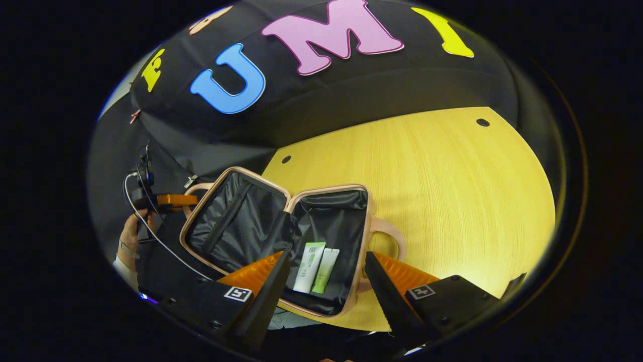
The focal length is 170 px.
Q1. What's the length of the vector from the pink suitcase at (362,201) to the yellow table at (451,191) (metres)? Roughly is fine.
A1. 0.23 m

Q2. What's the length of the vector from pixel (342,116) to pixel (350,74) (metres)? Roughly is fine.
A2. 0.23 m

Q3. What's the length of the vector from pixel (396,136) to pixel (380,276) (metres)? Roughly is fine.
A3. 0.55 m

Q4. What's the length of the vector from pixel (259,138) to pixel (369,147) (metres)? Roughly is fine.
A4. 0.55 m

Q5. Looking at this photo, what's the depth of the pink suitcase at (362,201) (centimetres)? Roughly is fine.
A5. 36 cm

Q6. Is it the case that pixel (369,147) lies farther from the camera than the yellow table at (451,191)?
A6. yep

